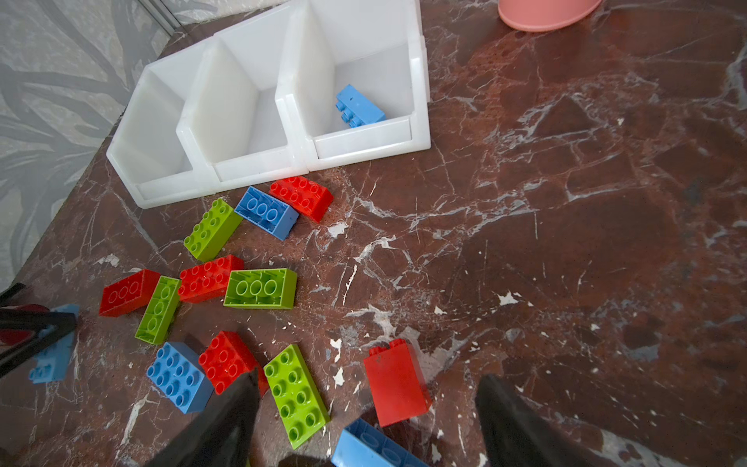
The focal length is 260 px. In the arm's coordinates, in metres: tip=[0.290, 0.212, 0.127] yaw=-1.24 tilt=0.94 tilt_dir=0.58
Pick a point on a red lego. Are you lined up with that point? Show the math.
Red lego: at (396, 381)
Spot straight below the gripper: (406, 376)
Gap right in the image ~ -0.007 m
Gap up in the image ~ -0.003 m
Image right, in the arm's axes = (cos(yaw), sin(yaw)) = (cos(-1.24), sin(-1.24)) = (0.325, -0.946)
Image up, in the arm's axes = (-sin(yaw), cos(yaw)) = (0.946, 0.325)
Move = gap right * image right + gap up * image up = -0.007 * (0.325, -0.946) + (-0.003) * (0.946, 0.325) = (-0.005, 0.006) m
New position = tip + move = (0.290, 0.212) + (-0.005, 0.006) = (0.285, 0.218) m
Length of the move = sqrt((-0.005)**2 + 0.006**2) = 0.008 m
Lined up (within 0.02 m)? 0.008 < 0.02, so yes
